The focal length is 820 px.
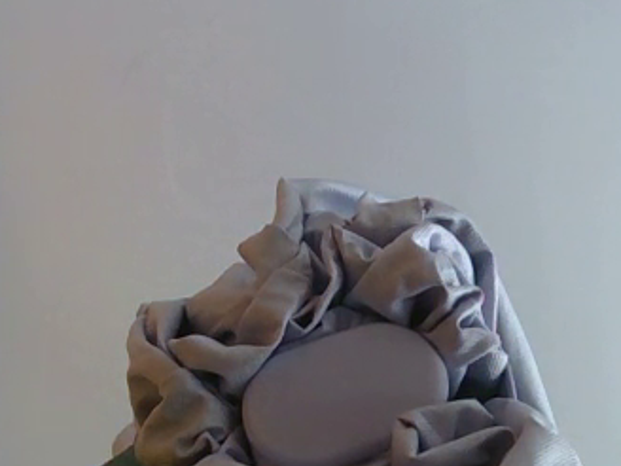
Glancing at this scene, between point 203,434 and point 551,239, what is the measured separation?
0.813 meters

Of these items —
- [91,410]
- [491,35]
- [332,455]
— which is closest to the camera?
[332,455]

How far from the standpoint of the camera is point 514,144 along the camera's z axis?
87.3 centimetres

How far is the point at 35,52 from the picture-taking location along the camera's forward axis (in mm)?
848

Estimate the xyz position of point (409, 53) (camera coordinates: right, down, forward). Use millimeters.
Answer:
(106, -188, 878)

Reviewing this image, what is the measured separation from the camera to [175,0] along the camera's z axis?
86.6 cm

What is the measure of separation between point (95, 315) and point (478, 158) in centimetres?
42.6

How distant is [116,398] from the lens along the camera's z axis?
2.663 feet

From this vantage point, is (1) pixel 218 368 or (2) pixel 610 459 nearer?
(1) pixel 218 368

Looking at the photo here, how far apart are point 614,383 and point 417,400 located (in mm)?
827

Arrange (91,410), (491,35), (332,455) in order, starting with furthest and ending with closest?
(491,35), (91,410), (332,455)

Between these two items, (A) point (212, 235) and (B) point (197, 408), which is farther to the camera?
(A) point (212, 235)

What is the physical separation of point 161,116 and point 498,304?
77.2 centimetres

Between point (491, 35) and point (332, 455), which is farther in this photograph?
point (491, 35)

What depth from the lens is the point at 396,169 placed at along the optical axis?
33.89 inches

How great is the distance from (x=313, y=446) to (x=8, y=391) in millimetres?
783

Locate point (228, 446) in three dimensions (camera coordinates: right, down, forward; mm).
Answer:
(-10, 25, 94)

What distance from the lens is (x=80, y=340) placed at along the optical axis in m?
0.815

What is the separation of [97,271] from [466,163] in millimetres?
396

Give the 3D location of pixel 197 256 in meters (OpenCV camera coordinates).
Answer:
(-0.113, 0.025, 0.834)

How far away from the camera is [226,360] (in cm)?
9.9

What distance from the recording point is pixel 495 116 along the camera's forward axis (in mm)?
876

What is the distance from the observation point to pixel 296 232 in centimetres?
10.9
